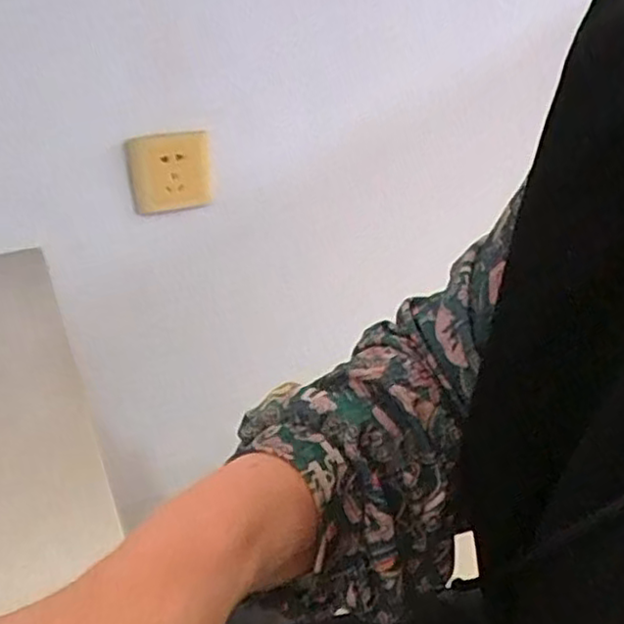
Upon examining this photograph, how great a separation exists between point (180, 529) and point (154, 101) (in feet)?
1.756

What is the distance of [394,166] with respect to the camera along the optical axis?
0.985 m

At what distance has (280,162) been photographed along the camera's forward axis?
84.1cm

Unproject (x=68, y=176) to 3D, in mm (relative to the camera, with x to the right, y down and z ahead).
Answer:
(-243, -134, 717)

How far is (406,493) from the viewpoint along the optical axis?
0.311 metres

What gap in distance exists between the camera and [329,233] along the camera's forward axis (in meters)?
0.988

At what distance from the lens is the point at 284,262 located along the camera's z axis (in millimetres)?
975

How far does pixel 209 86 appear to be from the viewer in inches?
28.66

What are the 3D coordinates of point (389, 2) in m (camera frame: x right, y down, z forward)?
(0.086, -0.340, 0.776)

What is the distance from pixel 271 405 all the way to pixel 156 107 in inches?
18.58

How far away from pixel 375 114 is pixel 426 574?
2.200ft

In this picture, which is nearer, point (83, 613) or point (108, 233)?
point (83, 613)

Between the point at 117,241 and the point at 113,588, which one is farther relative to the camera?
the point at 117,241

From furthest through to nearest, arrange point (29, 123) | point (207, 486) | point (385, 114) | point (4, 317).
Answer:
point (385, 114) > point (29, 123) > point (4, 317) > point (207, 486)

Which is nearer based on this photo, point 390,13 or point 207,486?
point 207,486

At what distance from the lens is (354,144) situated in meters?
0.906

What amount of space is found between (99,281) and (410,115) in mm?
459

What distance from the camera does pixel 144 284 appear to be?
0.881m

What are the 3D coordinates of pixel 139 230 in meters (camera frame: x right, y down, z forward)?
(-0.196, -0.092, 0.810)

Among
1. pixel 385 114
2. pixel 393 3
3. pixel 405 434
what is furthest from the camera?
pixel 385 114

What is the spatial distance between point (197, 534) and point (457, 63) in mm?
862

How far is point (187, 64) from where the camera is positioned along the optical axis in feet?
2.163

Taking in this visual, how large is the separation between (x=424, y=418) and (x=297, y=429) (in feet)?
0.216
